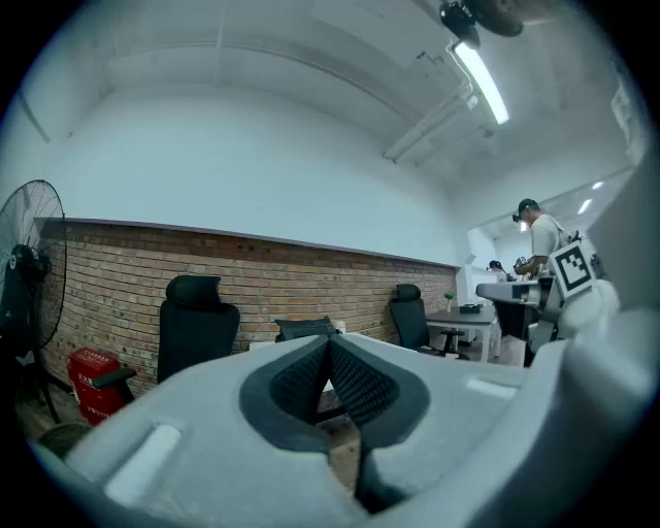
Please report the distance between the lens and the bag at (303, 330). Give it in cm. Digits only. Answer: 71.3
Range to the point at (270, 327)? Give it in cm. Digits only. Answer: 95.8
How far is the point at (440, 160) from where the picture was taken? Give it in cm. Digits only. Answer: 209.3
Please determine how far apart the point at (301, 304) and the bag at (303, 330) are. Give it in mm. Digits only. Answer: 382
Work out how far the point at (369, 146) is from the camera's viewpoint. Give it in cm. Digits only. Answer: 166.6
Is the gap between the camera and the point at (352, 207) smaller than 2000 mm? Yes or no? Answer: yes
